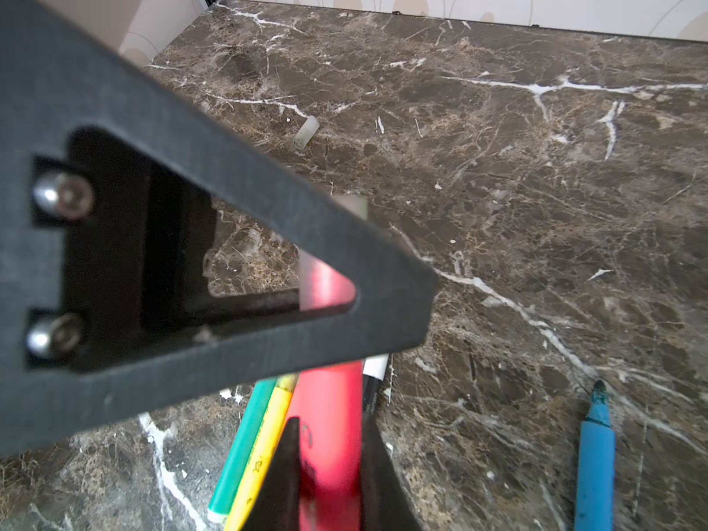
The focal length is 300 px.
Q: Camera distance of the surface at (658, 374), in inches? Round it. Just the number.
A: 8
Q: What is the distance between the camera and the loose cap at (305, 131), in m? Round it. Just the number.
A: 0.35
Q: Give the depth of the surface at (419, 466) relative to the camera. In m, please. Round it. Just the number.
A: 0.20
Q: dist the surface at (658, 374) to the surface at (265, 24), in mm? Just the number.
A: 619
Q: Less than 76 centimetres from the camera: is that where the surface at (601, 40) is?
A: yes
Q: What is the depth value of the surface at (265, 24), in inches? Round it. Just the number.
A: 19
